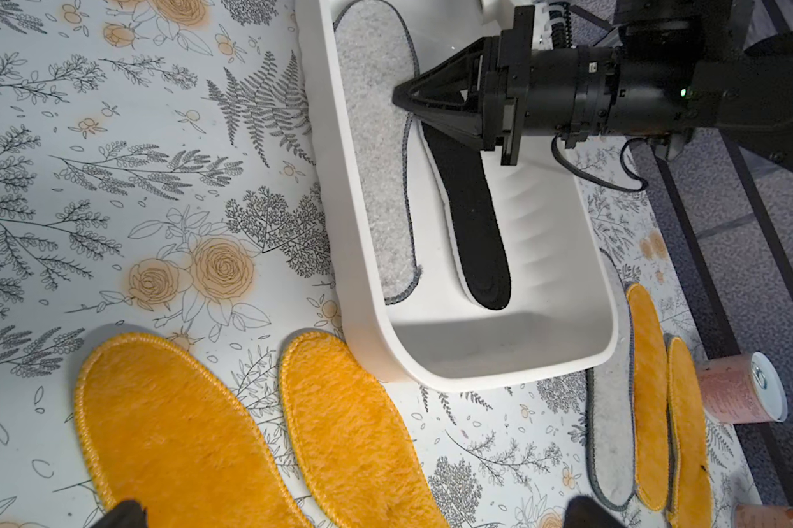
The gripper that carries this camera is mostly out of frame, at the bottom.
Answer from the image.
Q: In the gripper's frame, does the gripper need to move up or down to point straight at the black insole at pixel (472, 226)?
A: down
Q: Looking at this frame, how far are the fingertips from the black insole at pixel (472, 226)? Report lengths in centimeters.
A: 32.2
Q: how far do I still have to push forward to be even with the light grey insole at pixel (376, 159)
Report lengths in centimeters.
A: 28.3
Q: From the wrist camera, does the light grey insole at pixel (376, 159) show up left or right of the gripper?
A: right
